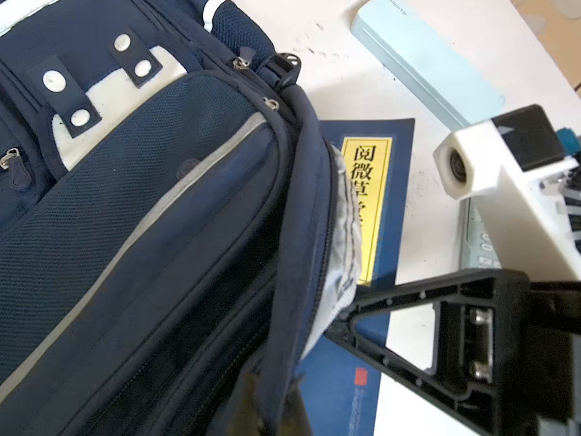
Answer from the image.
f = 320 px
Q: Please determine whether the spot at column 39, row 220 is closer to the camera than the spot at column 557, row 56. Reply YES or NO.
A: YES.
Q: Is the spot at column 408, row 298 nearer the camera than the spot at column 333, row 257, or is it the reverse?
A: The spot at column 333, row 257.
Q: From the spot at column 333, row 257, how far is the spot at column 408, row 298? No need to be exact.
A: 7 cm.
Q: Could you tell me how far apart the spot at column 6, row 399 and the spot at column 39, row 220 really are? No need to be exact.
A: 9 cm.
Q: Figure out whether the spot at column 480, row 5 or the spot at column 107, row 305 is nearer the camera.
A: The spot at column 107, row 305.
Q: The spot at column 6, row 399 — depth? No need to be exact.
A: 15 cm.
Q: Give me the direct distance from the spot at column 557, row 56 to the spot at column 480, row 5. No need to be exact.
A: 15 cm.
